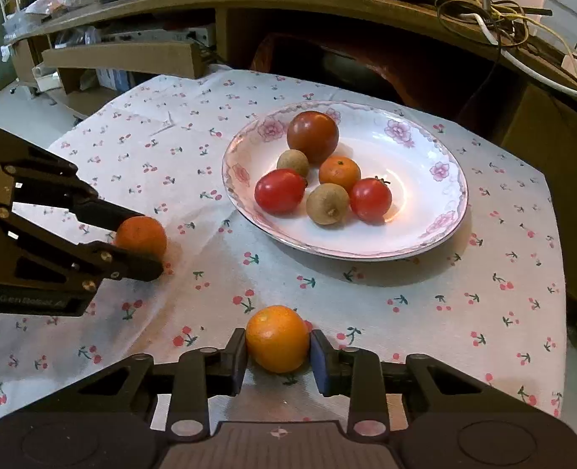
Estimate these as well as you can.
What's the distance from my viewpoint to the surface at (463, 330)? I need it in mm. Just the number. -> 168
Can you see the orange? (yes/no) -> yes
